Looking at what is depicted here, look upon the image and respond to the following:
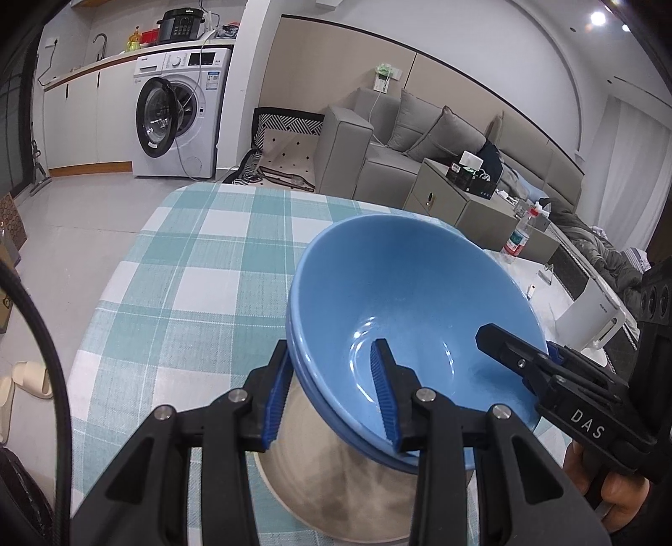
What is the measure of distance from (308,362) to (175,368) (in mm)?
190

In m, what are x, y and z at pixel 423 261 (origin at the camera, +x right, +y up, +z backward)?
(0.073, 0.014, -0.200)

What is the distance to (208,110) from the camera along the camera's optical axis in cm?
110.0

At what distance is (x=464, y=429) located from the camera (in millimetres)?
64

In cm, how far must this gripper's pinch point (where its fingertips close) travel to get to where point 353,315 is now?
5.2

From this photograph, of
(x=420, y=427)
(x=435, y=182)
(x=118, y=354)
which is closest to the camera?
(x=420, y=427)

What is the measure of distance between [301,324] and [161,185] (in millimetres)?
1681

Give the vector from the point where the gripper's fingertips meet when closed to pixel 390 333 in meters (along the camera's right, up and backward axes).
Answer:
(0.044, -0.008, -0.063)

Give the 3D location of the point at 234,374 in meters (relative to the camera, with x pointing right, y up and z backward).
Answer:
(-0.096, -0.092, -0.222)

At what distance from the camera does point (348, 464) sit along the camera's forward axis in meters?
0.173

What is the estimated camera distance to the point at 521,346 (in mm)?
122

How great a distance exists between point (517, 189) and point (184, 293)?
6.210 feet

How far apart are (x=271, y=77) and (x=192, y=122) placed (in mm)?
744

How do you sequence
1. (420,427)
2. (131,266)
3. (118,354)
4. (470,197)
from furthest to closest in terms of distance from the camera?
(470,197), (131,266), (118,354), (420,427)

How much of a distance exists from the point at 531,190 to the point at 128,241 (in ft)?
8.944

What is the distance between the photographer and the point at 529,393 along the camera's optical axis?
116 mm

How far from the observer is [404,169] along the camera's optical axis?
1291 millimetres

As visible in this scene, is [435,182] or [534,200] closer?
[435,182]

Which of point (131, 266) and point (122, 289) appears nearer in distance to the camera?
point (122, 289)

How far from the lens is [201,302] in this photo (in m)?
0.272

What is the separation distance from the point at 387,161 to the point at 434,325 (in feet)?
4.371

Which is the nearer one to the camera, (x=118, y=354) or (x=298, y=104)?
(x=118, y=354)

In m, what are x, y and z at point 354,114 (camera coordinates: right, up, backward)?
(0.131, 1.064, -1.415)

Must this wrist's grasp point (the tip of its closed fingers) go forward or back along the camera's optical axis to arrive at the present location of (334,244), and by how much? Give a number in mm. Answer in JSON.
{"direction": "forward", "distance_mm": 28}

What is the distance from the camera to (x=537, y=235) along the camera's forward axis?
34.59 inches

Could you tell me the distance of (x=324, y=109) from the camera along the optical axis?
5.413ft

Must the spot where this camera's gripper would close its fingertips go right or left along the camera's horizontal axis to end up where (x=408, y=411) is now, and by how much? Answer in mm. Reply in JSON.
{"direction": "right", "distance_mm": 24}
